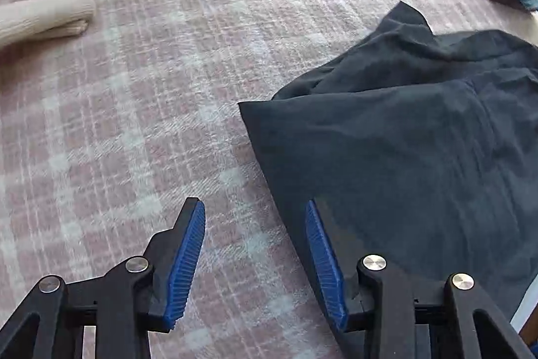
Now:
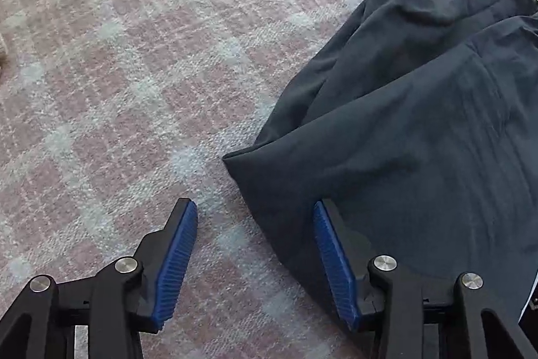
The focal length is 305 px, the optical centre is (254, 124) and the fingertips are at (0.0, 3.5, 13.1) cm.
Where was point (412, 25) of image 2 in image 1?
[408, 53]
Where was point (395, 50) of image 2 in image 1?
[387, 68]
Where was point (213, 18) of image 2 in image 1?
[251, 25]
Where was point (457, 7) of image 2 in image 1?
[457, 48]
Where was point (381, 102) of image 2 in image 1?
[364, 97]
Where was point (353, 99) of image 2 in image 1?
[342, 92]
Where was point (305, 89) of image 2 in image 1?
[308, 80]
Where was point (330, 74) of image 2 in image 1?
[330, 74]
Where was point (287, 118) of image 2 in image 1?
[292, 98]
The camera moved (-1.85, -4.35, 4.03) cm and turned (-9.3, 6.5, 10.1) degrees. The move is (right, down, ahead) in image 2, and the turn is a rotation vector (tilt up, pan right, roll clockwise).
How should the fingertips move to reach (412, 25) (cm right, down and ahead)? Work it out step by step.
Same point in image 1: (408, 53)
Lens distortion: large, but it mostly cancels out here
With the camera's turn undone = (408, 53) rotated by (9.3, -6.5, -10.1) degrees = (355, -21)
Shift in x = 355 - 412 = -57 px
Pixels from centre = 355 - 254 = 101 px
Depth = (focal length * move right - pixels from centre * move ahead) / shift = (305 * (-1.85) - 101 * 4.03) / (-57) = (-564.25 - 407.03) / (-57) = -971.28 / (-57) = 17.0 cm
Right of the camera ≈ 10.3 cm
Down from the camera ≈ -6.4 cm
From the fingertips = (right, down, depth) - fingertips = (10.3, -6.4, 17.0) - (0.0, 3.5, 13.1) = (10.3, -9.9, 3.9) cm
Between the fingers? no
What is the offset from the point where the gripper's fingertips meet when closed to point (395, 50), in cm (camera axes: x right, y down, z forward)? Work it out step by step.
Same point in image 1: (387, 68)
Lens distortion: large, but it mostly cancels out here
With the camera's turn undone = (387, 68) rotated by (9.3, -6.5, -10.1) degrees = (337, -2)
Shift in x = 337 - 395 = -58 px
Pixels from centre = 337 - 254 = 83 px
Depth = (focal length * move right - pixels from centre * move ahead) / shift = (305 * (-1.85) - 83 * 4.03) / (-58) = (-564.25 - 334.49) / (-58) = -898.74 / (-58) = 15.5 cm
Right of the camera ≈ 7.9 cm
Down from the camera ≈ -4.2 cm
From the fingertips = (right, down, depth) - fingertips = (7.9, -4.2, 15.5) - (0.0, 3.5, 13.1) = (7.9, -7.7, 2.4) cm
Between the fingers? no
